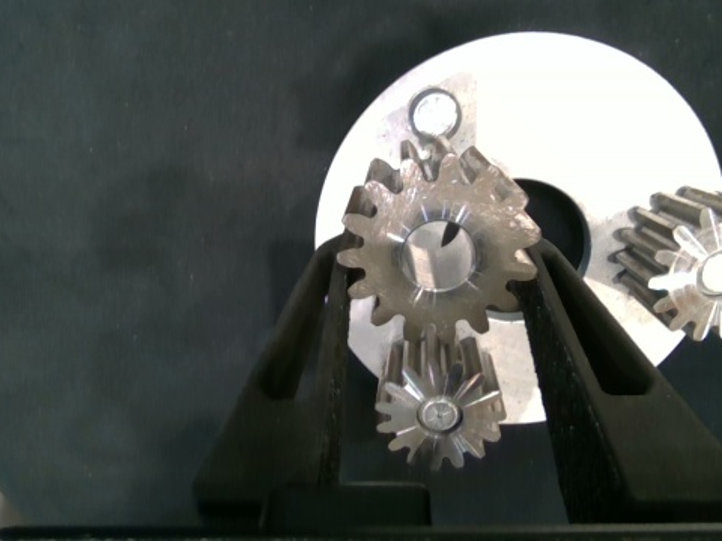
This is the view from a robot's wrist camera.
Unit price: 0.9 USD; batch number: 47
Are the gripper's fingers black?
Yes, the gripper's fingers are black.

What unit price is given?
0.9 USD

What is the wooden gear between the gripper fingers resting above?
The gear between the fingers is metal, not wooden, and it is above a round, pale metal plate.

I'd like the distance from the camera to the point located at (x=429, y=110). Round it. Say it as you would aloud.
thirteen centimetres

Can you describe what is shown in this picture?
A black two-fingered gripper holds a metal gear over a round, silvery plate with other toothed gears on it, all against a dark surface.

I want to know how far point (x=455, y=164) is from the camera. Round it. Say it as you would aloud.
nine centimetres

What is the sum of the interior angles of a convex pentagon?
The interior angles of a convex pentagon add up to 540 degrees.

What is the depth value of the white disc located at (x=652, y=122)? Round it. Say it as you would aloud.
fifteen centimetres

how far away is the smaller gear located at (x=381, y=263) from the camera in this shot
Round it. Say it as you would aloud.
ten centimetres

